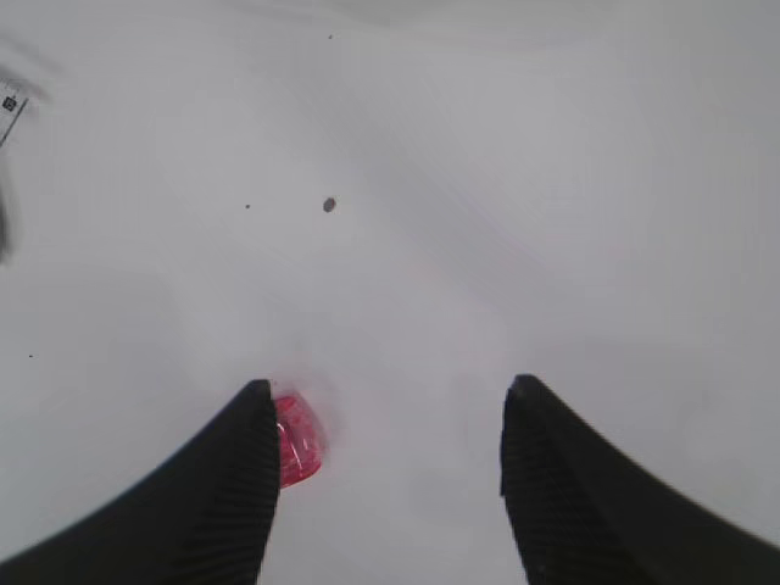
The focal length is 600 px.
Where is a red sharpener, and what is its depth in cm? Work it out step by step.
Pixel: (296, 436)
Edges: (297, 394), (304, 478)
Apparent size = √((304 − 297)² + (478 − 394)²) = 84 px
True size ≈ 3.8 cm
Distance from the camera = focal length × true size / apparent size = 600 × 3.8 / 84 = 27.1 cm
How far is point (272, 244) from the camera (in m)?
0.279
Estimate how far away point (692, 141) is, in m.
0.276
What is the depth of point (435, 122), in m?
0.275
